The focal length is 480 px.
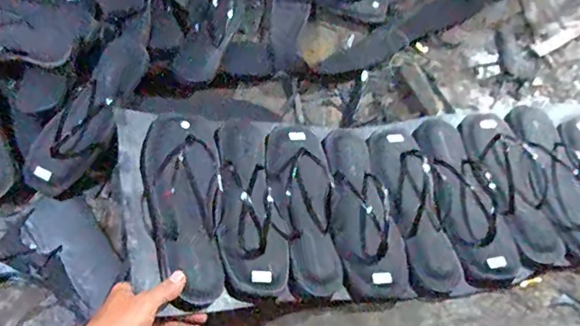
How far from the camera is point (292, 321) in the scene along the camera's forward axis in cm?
60.3

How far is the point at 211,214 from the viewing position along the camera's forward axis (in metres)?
0.59

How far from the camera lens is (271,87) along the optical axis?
0.79 meters

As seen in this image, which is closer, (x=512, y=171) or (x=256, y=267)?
(x=256, y=267)

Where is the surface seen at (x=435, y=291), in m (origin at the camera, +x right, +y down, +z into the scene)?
(0.187, 0.166, 0.659)

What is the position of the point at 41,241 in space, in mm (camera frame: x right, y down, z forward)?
(-327, 103, 609)

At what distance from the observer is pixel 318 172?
26.96 inches

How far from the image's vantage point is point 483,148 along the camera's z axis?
78.5cm

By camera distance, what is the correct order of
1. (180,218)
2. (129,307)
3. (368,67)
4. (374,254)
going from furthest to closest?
(368,67) → (374,254) → (180,218) → (129,307)

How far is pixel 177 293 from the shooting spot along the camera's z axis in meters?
0.50

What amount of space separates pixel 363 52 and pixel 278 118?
232 millimetres

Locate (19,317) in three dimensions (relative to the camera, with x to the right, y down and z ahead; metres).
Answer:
(-0.328, 0.188, 0.562)

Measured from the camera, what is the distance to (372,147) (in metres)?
0.75

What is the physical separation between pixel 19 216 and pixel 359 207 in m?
0.47

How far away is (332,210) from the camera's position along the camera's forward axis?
2.188ft

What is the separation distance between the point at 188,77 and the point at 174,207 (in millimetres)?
232

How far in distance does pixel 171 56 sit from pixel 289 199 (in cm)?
29.3

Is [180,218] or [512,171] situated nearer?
[180,218]

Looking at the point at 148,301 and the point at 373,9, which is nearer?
the point at 148,301

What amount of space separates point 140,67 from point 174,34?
0.11 metres

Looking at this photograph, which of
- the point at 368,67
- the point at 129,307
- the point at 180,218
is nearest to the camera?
the point at 129,307

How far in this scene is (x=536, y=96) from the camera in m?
0.90

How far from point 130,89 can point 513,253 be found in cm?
57.7
